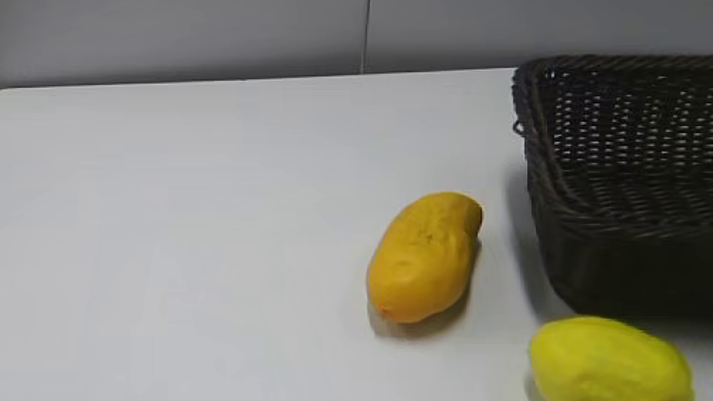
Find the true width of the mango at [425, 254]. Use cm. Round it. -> The mango at [425, 254] is roughly 6 cm across.
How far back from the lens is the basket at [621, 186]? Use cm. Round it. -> The estimated depth of the basket at [621, 186] from the camera is 56 cm.
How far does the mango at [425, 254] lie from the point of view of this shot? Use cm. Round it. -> The mango at [425, 254] lies at roughly 45 cm from the camera.
